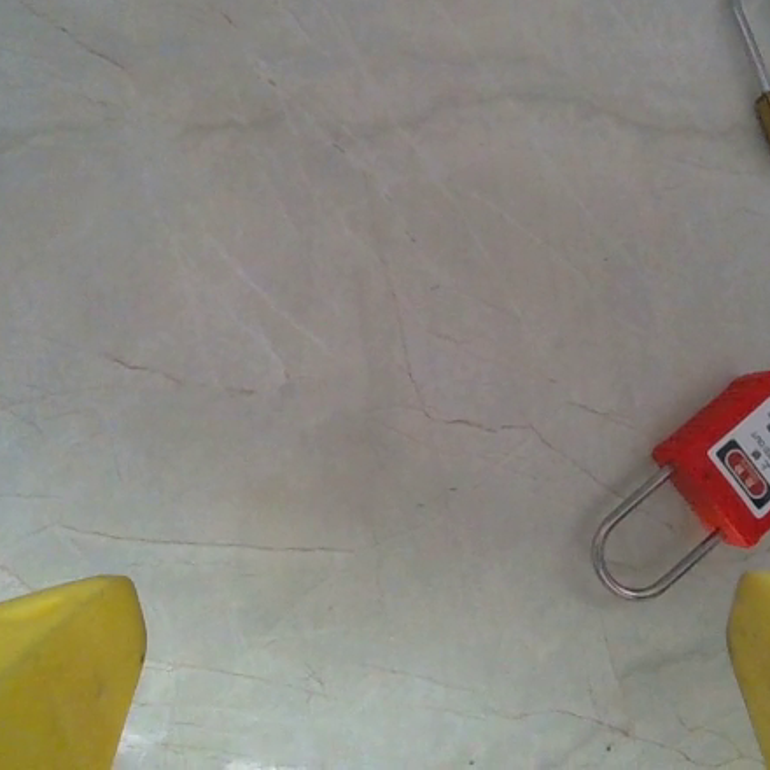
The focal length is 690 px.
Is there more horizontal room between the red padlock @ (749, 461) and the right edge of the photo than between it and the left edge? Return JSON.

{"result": "no"}

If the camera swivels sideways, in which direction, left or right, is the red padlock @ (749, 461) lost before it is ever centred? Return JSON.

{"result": "left"}

